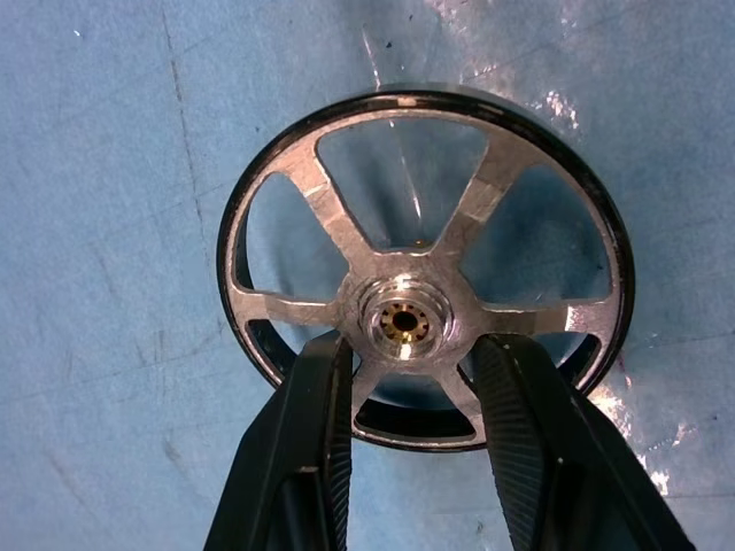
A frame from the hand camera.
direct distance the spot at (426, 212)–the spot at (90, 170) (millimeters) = 111
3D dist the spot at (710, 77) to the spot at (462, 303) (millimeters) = 62
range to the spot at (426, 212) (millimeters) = 107
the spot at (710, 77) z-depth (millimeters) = 83
